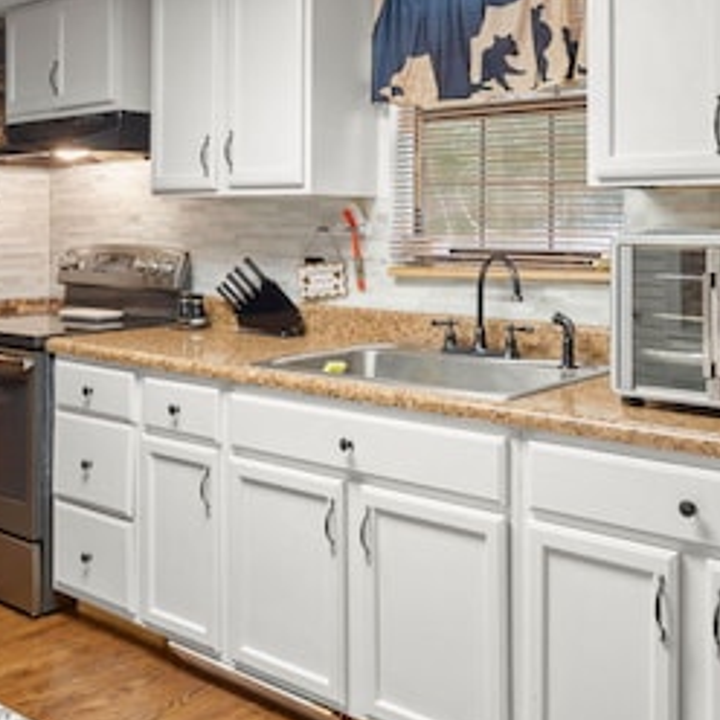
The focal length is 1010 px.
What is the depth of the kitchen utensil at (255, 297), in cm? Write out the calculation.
Edge pixels: (236, 264), (302, 335)
True size: about 34.2 cm
Apparent size = sqrt((302 - 236)^2 + (335 - 264)^2) = 97 px
Distance = focal length * true size / apparent size = 1010 * 34.2 / 97 = 356.1 cm
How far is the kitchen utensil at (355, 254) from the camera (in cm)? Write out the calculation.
Edge pixels: (349, 204), (364, 292)
True size: about 30.2 cm
Apparent size = sqrt((364 - 349)^2 + (292 - 204)^2) = 89 px
Distance = focal length * true size / apparent size = 1010 * 30.2 / 89 = 342.7 cm
